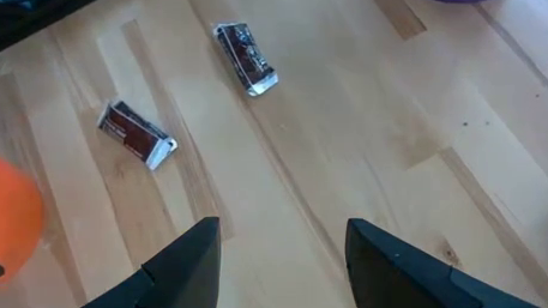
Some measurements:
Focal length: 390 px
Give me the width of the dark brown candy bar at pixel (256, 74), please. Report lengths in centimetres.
2.6 centimetres
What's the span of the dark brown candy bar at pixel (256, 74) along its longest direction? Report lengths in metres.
0.070 metres
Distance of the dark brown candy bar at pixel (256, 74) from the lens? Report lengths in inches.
13.0 inches
